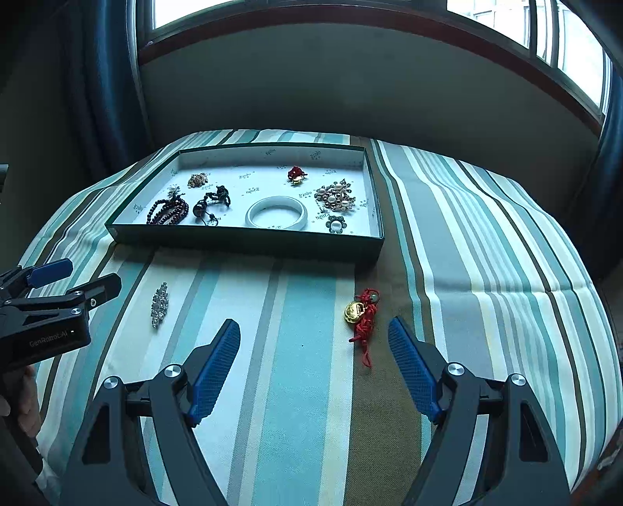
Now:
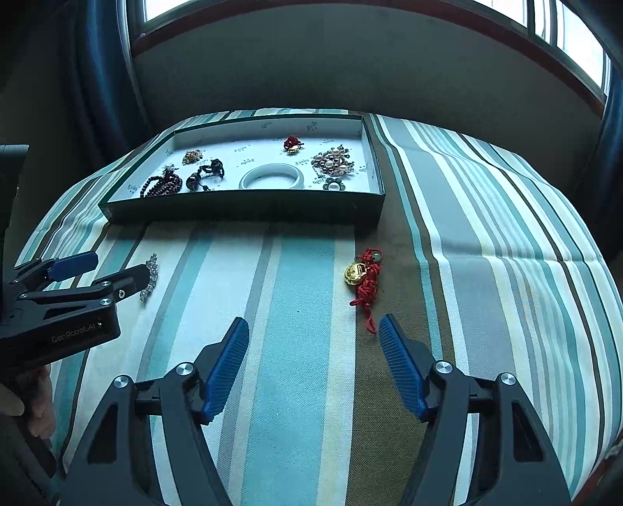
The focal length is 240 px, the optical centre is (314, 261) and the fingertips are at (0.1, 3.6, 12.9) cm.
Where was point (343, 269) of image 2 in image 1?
[343, 308]
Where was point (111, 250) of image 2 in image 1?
[119, 272]
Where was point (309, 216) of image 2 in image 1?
[313, 255]
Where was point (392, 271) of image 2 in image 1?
[388, 309]
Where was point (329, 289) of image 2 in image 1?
[330, 325]
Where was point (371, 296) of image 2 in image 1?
[368, 334]
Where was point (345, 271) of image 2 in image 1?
[345, 309]
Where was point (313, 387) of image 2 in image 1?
[315, 413]
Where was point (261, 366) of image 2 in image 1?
[270, 393]
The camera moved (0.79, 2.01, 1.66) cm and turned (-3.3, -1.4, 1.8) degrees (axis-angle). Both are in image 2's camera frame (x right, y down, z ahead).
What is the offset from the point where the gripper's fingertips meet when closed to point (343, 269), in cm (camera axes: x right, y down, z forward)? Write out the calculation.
In image 1: (343, 308)
Lens distortion: small
With the camera's turn undone = (343, 308) rotated by (3.3, 1.4, -1.8) degrees = (350, 293)
Parallax in y = 293 - 269 = 24 px
Pixels from centre = 293 - 261 = 32 px
Depth = (focal length · move down - pixels from centre · move ahead) / parallax = (240 · 2.01 - 32 · 1.66) / 24 = (482.4 - 53.12) / 24 = 429.28 / 24 = 17.9 cm
Right of the camera = (x - centre x) · depth / focal length = (343 - 314) · 17.9 / 240 = 2.2 cm
Down from the camera = (y - centre y) · depth / focal length = (269 - 261) · 17.9 / 240 = 0.6 cm
From the fingertips = (right, down, depth) - fingertips = (2.2, 0.6, 17.9) - (0.1, 3.6, 12.9) = (2.1, -3.0, 5.0) cm
Between the fingers? no
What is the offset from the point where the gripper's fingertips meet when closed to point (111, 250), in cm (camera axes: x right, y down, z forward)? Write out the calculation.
In image 1: (119, 272)
Lens distortion: too large to triangulate
Depth ≈ 20.1 cm
Right of the camera ≈ -23.2 cm
Down from the camera ≈ -1.2 cm
From the fingertips = (right, down, depth) - fingertips = (-23.2, -1.2, 20.1) - (0.1, 3.6, 12.9) = (-23.3, -4.8, 7.2) cm
Between the fingers? no
